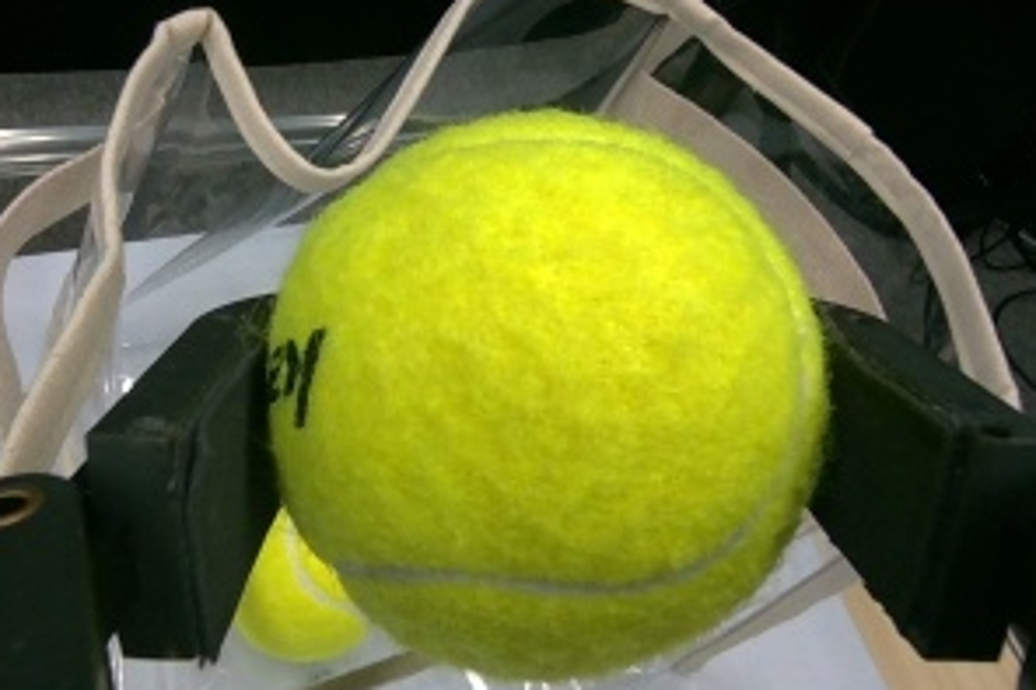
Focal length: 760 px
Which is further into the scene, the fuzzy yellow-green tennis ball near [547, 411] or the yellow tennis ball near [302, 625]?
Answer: the yellow tennis ball
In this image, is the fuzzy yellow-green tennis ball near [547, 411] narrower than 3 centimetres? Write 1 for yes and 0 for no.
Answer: 0
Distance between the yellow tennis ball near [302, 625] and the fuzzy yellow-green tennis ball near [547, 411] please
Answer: about 22.9 centimetres
